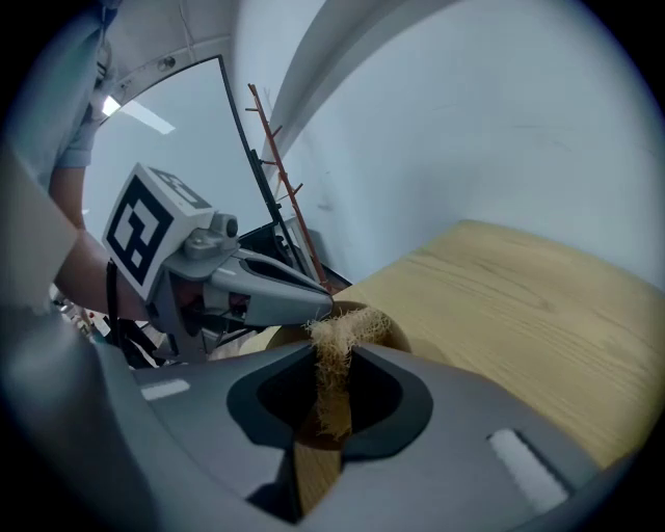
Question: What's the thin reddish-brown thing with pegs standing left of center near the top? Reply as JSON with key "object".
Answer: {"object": "coat rack"}

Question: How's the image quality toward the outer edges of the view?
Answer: Dark vignette, a bit blurry

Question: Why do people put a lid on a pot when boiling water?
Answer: A lid traps heat and steam, so the water boils faster and uses less energy.

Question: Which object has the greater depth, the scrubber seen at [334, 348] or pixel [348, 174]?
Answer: Pixel [348, 174].

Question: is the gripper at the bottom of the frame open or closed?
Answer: Partly open

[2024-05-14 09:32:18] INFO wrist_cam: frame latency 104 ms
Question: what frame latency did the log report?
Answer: 104 ms

